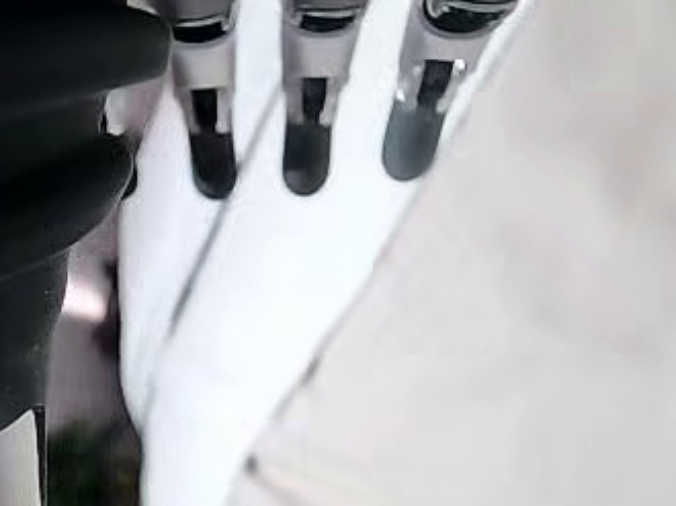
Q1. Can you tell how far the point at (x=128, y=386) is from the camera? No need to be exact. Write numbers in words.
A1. one hundred centimetres

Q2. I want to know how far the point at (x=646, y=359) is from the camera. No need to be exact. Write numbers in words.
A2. thirty-three centimetres

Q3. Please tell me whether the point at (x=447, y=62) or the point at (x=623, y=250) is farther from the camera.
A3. the point at (x=623, y=250)

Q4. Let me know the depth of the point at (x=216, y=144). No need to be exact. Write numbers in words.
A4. seventeen centimetres

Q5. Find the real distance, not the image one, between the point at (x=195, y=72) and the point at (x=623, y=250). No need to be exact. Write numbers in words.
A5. twenty-nine centimetres

